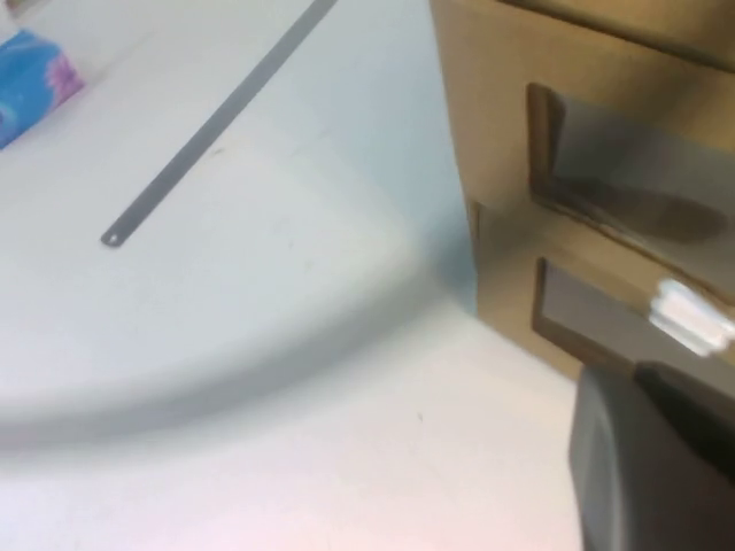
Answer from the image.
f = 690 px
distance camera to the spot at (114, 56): 35.2 inches.
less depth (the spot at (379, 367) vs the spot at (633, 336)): The spot at (633, 336).
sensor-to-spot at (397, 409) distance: 20.1 inches.
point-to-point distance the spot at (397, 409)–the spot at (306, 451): 2.9 inches.
